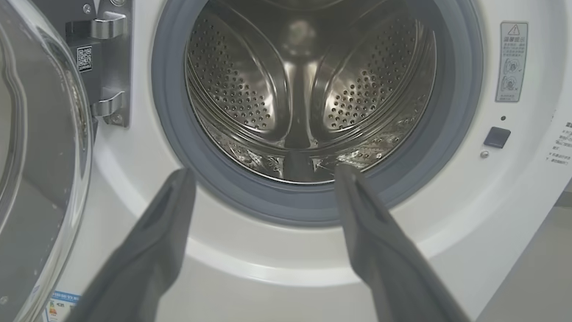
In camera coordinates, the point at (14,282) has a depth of 27.2 cm.
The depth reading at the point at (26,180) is 25.7 cm.
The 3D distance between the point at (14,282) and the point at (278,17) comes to 57.0 cm.
